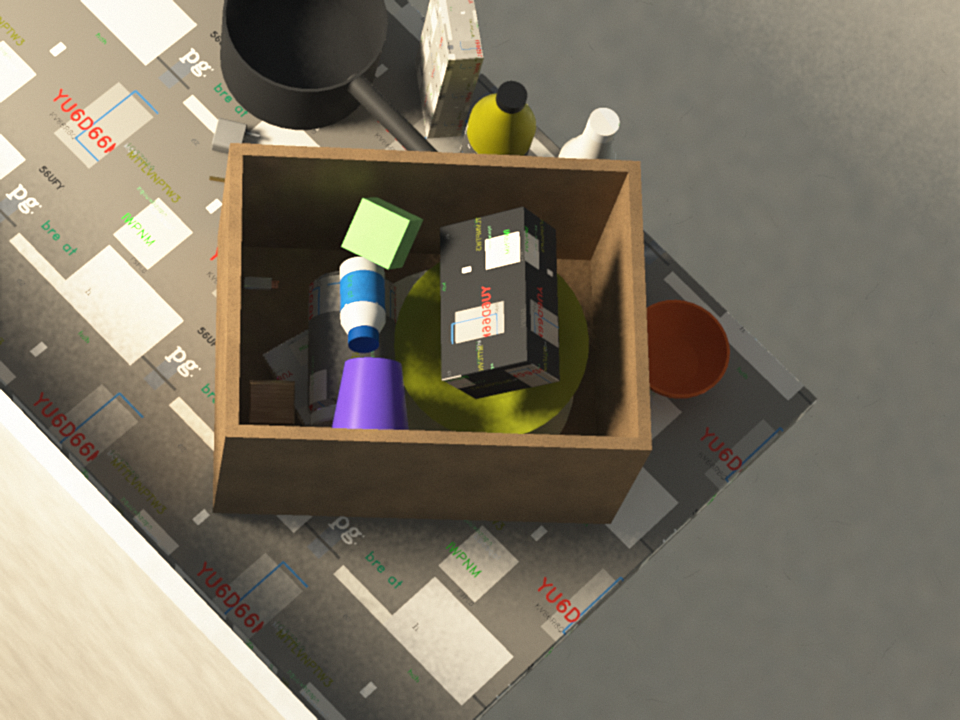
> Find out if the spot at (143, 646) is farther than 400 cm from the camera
No.
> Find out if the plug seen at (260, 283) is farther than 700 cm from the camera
No.
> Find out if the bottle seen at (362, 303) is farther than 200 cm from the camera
Yes.
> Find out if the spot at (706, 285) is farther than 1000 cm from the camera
No.
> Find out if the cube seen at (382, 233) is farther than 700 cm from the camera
No.
